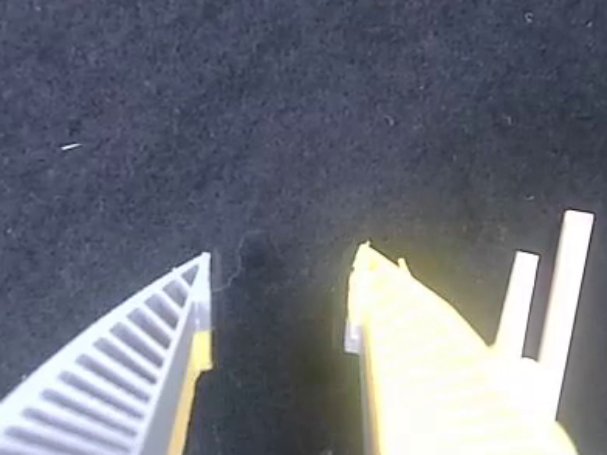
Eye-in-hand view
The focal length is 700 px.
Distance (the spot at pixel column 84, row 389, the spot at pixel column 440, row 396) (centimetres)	4.6
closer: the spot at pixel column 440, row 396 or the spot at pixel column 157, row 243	spot at pixel column 440, row 396
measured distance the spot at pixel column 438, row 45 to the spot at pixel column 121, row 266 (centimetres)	7.6
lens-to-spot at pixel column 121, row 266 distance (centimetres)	13.4
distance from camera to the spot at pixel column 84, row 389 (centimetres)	9.2
